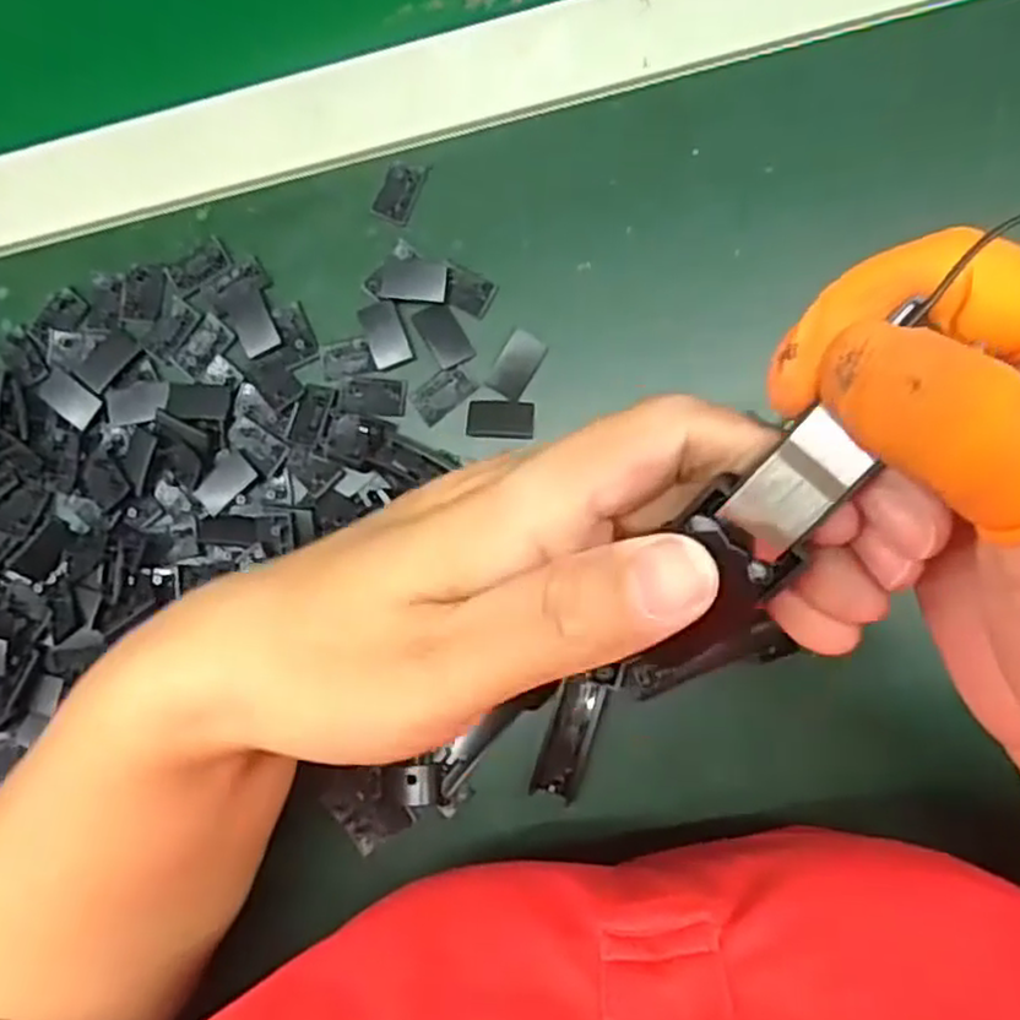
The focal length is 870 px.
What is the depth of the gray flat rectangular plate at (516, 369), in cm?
33.8
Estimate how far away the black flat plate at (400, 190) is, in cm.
34.9
